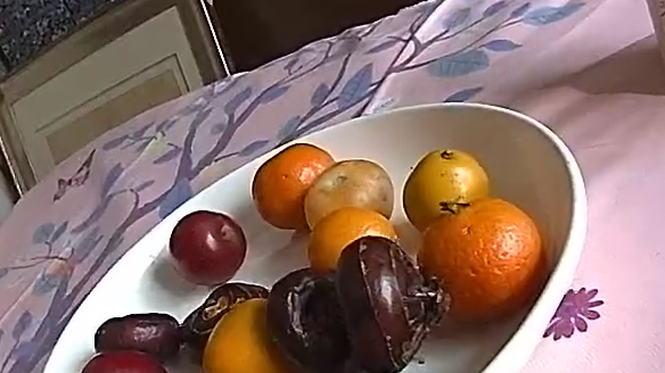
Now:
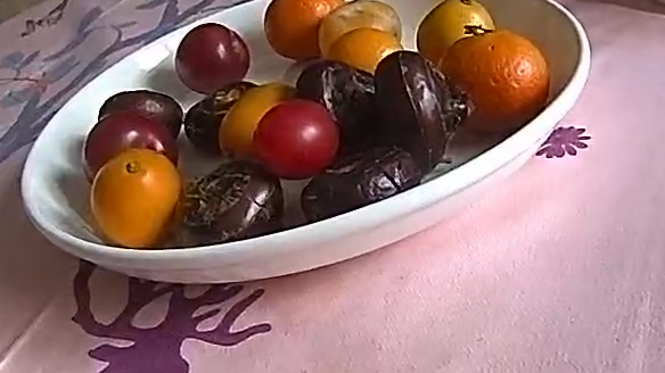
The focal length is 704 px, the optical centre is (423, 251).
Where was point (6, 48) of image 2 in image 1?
[38, 217]
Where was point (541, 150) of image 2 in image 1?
[548, 330]
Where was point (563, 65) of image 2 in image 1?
[556, 224]
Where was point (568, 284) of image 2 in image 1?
out of view
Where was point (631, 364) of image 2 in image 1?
out of view
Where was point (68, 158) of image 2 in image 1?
out of view
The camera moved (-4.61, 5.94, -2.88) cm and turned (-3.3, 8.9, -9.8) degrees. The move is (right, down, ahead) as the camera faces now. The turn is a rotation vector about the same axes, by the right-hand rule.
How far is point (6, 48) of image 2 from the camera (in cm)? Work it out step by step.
Same point in image 1: (38, 217)
Lens distortion: too large to triangulate
Depth ≈ 57.3 cm
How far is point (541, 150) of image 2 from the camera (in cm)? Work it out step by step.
Same point in image 1: (548, 330)
Lens distortion: small
Corrected for the turn = (548, 330) rotated by (3.3, -8.9, 9.8) degrees = (426, 299)
Shift in y = 299 - 150 = 149 px
Pixels from centre = 299 - 251 = 48 px
Depth = (focal length · move down - pixels from centre · move ahead) / shift = (704 · 5.94 - 48 · (-2.88)) / 149 = (4181.76 - (-138.24)) / 149 = 4320 / 149 = 29.0 cm
